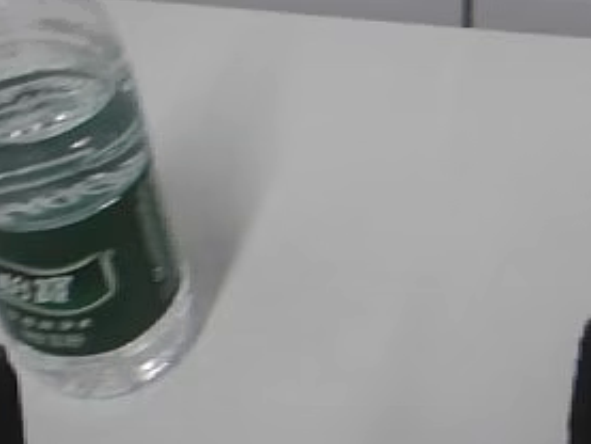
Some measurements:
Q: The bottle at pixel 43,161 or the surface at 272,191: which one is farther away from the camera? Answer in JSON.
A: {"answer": "surface at 272,191"}
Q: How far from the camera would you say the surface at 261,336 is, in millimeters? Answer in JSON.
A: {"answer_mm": 350}
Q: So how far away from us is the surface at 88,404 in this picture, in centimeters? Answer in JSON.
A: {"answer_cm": 33.5}
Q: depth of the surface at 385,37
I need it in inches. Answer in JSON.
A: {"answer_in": 18.8}
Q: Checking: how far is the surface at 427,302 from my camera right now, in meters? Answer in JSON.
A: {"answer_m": 0.356}
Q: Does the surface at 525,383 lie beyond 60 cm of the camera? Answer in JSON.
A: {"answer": false}
